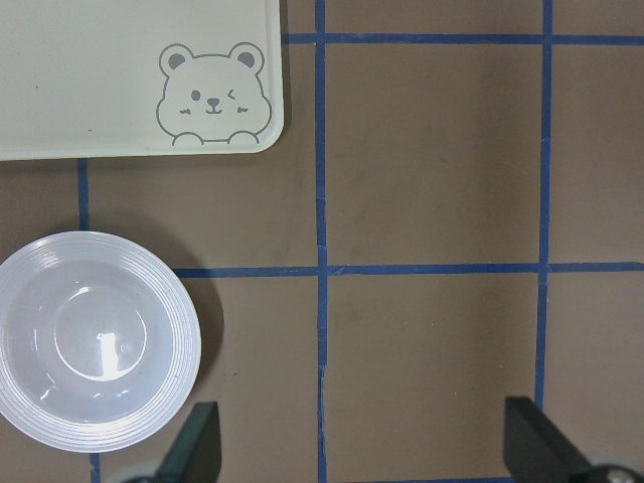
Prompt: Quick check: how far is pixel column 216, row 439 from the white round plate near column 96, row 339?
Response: Pixel column 216, row 439 and the white round plate near column 96, row 339 are 39.9 centimetres apart.

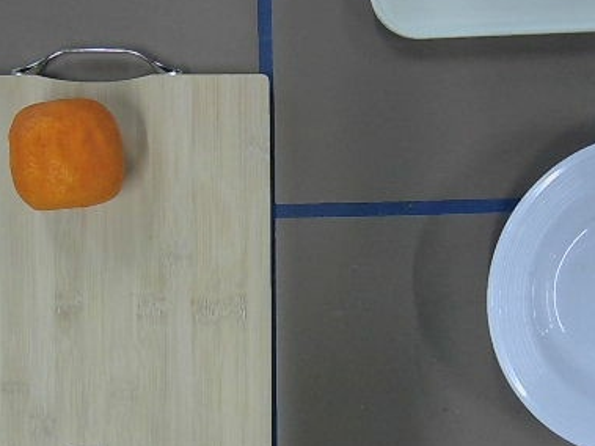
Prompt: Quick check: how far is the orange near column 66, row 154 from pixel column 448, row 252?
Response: The orange near column 66, row 154 and pixel column 448, row 252 are 27.2 centimetres apart.

